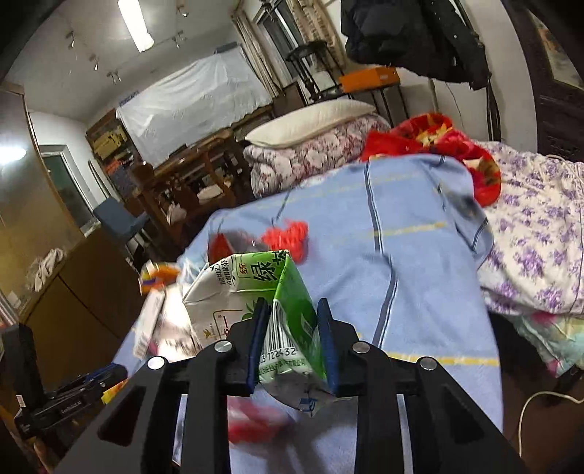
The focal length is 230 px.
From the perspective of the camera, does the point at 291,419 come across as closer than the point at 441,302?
Yes

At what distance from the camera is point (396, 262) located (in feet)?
0.665

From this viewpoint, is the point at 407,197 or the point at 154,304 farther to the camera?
the point at 407,197

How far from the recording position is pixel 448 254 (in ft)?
0.599

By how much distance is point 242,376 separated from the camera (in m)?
0.064

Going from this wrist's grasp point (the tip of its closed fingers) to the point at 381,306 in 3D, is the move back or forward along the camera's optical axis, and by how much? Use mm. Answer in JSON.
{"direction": "forward", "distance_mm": 47}

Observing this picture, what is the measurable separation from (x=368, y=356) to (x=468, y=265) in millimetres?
172

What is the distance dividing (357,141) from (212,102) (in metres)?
2.477

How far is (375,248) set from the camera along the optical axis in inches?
9.28

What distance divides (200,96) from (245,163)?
70.13 inches

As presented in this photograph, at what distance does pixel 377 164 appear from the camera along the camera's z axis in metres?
0.405

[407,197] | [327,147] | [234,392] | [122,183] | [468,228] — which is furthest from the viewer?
[122,183]

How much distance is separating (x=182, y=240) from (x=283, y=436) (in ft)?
4.042

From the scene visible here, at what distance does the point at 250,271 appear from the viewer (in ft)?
0.417

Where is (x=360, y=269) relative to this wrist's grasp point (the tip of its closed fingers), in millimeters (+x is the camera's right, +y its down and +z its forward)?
(64, -17, 81)

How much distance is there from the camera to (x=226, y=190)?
108.1 centimetres

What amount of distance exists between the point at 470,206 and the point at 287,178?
30.09 inches

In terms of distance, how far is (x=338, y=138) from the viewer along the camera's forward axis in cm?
100.7

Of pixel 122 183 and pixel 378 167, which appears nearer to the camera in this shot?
pixel 378 167

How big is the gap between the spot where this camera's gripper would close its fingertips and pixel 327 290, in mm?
86

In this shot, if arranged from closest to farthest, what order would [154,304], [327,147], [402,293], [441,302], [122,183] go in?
1. [441,302]
2. [402,293]
3. [154,304]
4. [327,147]
5. [122,183]

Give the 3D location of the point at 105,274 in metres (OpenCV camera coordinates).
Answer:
(-0.963, 0.134, 0.848)

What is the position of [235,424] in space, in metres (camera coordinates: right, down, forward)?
(-0.036, 0.109, 0.105)

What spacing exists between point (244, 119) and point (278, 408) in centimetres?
326.0

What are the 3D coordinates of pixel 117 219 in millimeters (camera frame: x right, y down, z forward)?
(-1905, -314, 1880)

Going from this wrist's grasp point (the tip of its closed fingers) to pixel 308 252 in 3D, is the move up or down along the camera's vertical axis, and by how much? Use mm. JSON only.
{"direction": "up", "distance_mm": 32}

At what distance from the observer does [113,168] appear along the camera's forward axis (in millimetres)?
2281
